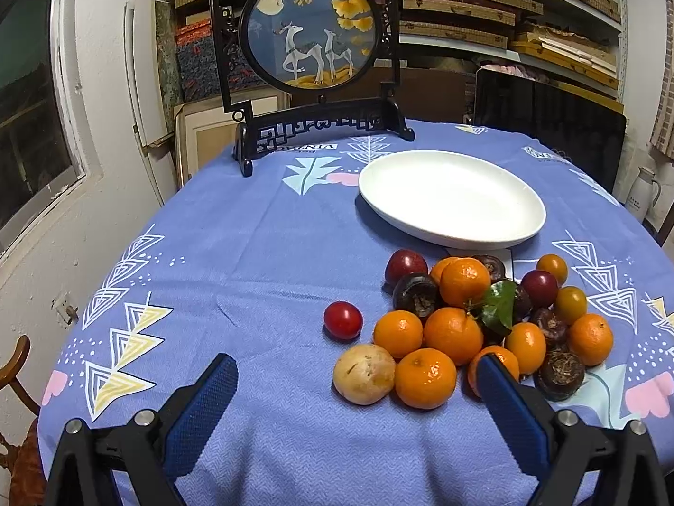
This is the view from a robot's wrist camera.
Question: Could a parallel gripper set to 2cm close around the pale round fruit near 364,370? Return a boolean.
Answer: false

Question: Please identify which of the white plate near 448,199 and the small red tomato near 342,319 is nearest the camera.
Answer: small red tomato

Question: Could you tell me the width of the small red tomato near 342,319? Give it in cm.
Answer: 3.0

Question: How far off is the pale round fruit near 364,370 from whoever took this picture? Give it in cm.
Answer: 17.6

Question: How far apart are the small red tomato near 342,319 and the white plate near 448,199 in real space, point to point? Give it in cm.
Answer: 26.3

